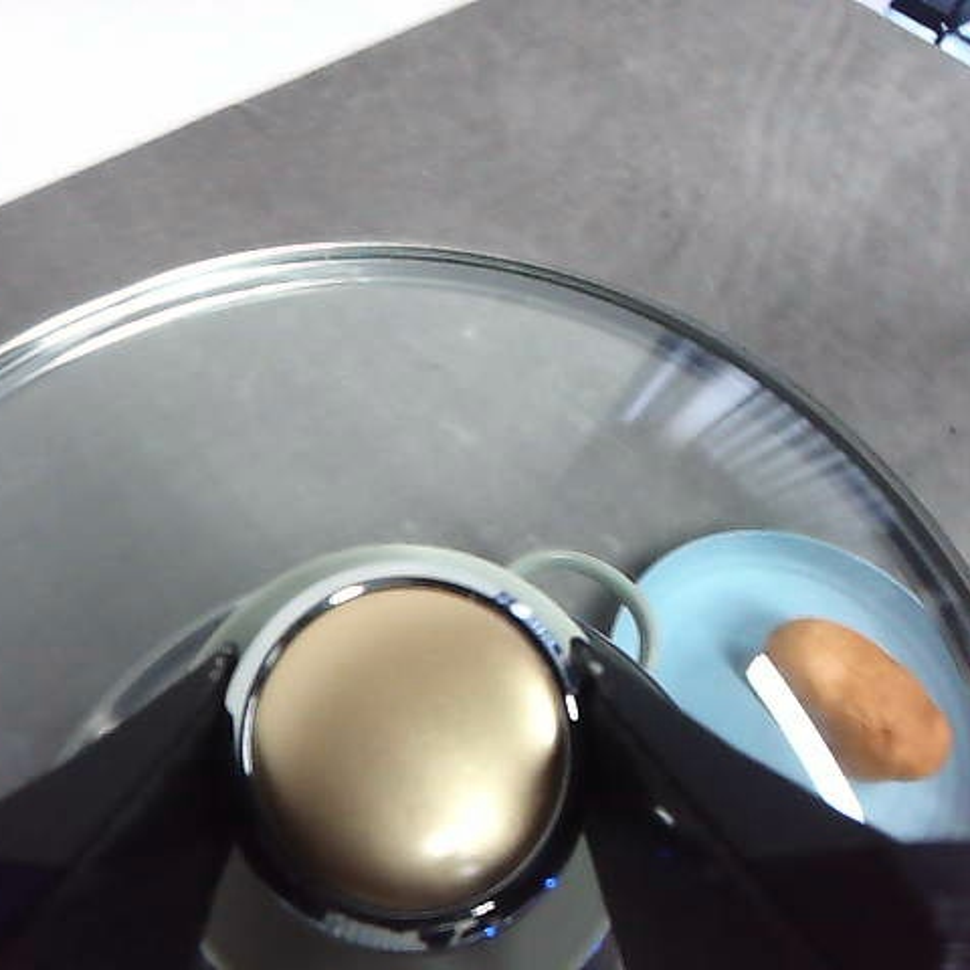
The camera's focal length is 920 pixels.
Prompt: Quick check: the potato wider than 3 inches?
Response: No.

Prompt: I'm trying to tell which is farther from the camera, the potato or the plate.
Response: The plate.

